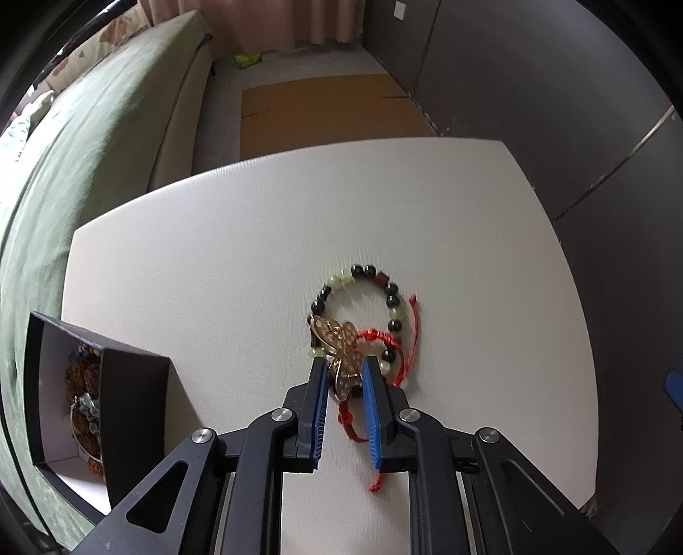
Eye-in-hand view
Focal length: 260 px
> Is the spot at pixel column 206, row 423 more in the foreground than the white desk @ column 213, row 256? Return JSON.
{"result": true}
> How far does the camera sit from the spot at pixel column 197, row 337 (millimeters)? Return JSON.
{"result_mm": 137}
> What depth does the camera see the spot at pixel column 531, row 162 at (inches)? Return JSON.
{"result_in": 17.1}
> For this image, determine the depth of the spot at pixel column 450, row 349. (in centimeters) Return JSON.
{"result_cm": 14.1}
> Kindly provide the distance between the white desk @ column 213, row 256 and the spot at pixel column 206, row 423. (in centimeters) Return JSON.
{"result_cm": 10.1}
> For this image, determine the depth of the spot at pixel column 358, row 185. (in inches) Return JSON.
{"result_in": 6.5}
